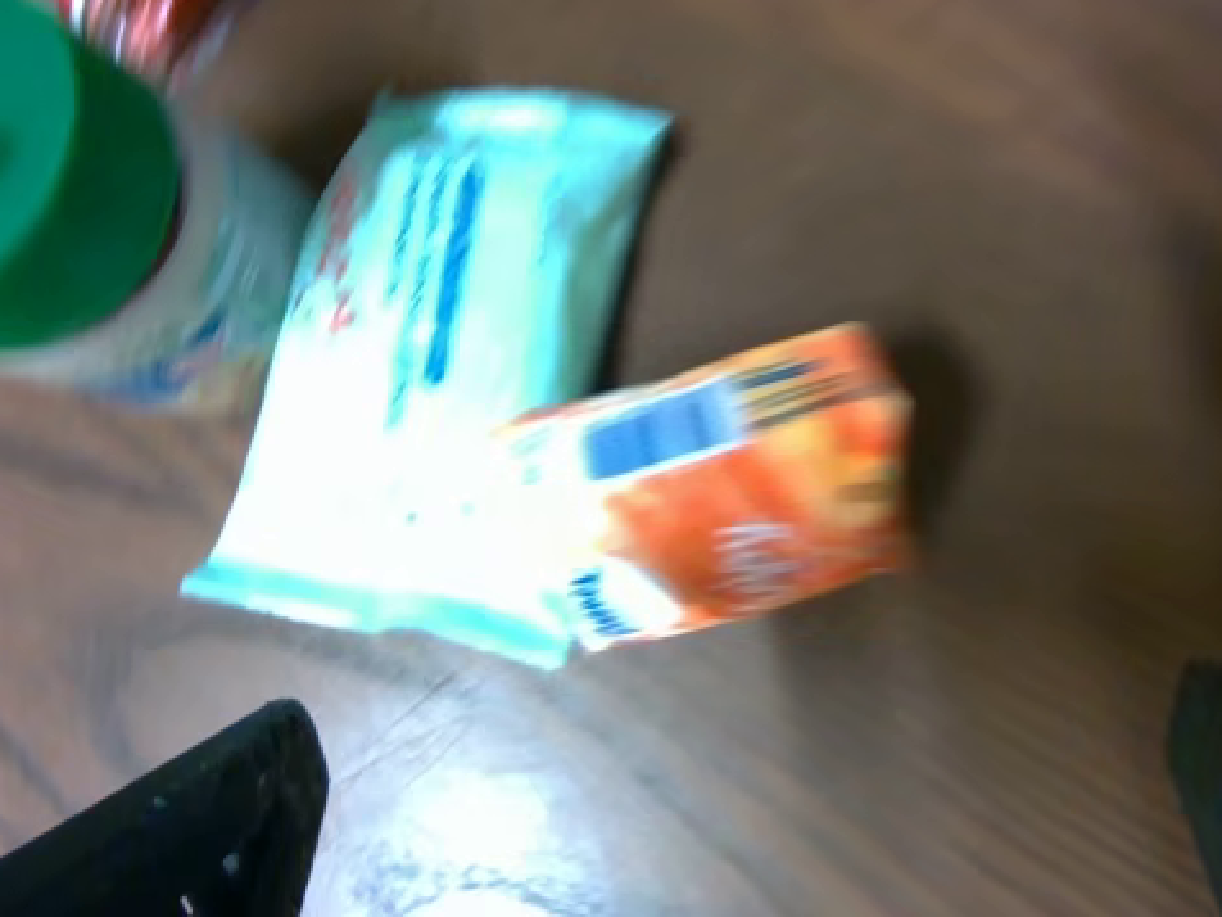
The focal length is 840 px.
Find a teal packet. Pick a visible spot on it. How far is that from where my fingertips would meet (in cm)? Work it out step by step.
Where the fingertips would meet: at (722, 757), depth ≈ 9.5 cm
Teal packet: at (471, 227), depth ≈ 17.9 cm
Forward = object depth - fingertip depth = 17.9 - 9.5 = 8.4 cm
Right of the fingertips ≈ -5.4 cm
Down from the fingertips ≈ -8.3 cm
Total distance = sqrt(forward^2 + right^2 + down^2) = sqrt(8.4^2 + (-5.4)^2 + (-8.3)^2) = 13.0 cm
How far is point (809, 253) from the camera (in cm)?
20.1
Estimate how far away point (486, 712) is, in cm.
19.2
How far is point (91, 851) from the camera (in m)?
0.063
